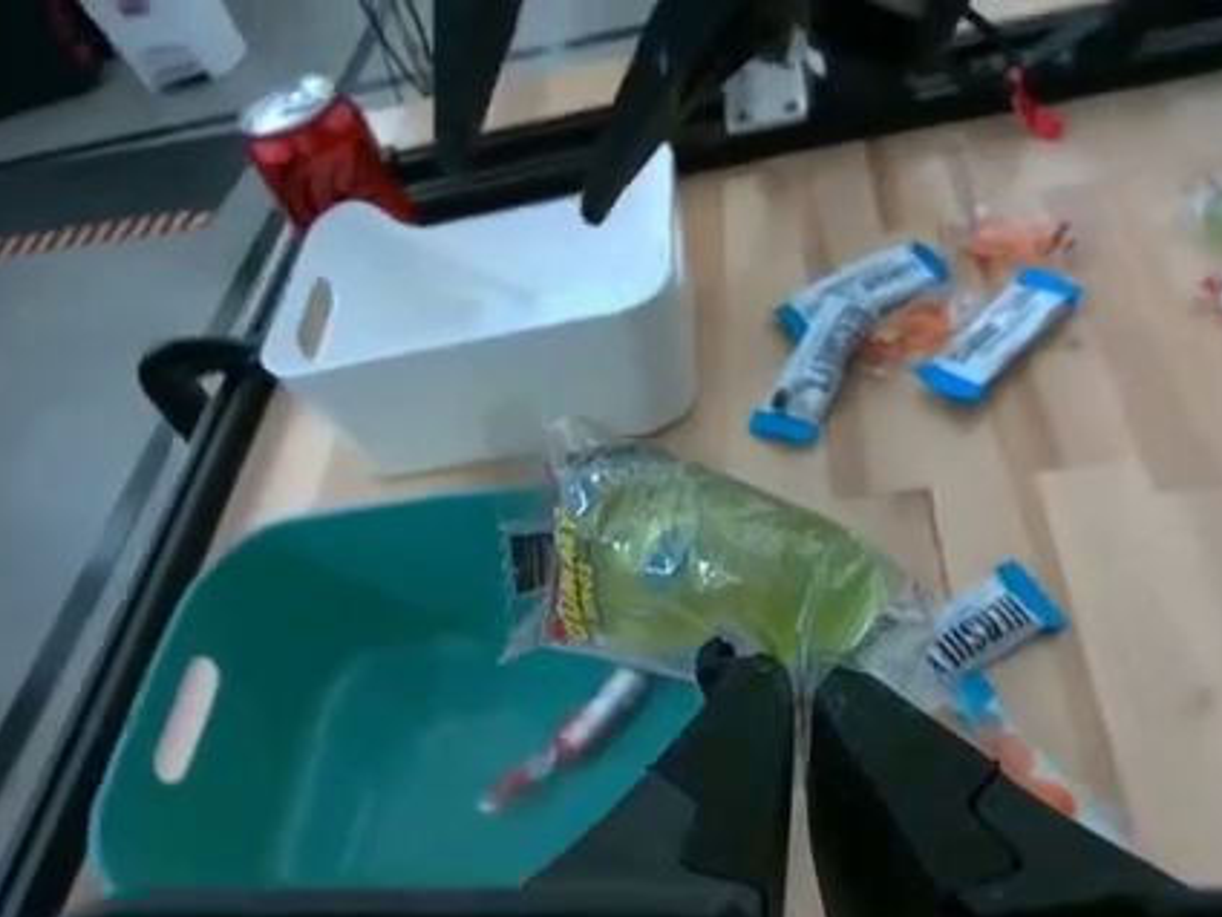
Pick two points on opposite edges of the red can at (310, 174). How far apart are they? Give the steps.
Physical span ≈ 6.1 cm
Edges: (272, 195), (373, 140)
Span in the image = √((373 − 272)² + (195 − 140)²) = 115 px
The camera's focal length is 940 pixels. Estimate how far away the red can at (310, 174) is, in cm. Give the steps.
Distance from the camera = focal length × physical span / span in the image = 940 × 6.1 / 115 = 49.9 cm
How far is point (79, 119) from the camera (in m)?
3.042
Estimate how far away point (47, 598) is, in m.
1.719
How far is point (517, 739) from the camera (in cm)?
36.3
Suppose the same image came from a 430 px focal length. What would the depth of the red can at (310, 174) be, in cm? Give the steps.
Distance from the camera = focal length × physical span / span in the image = 430 × 6.1 / 115 = 22.8 cm
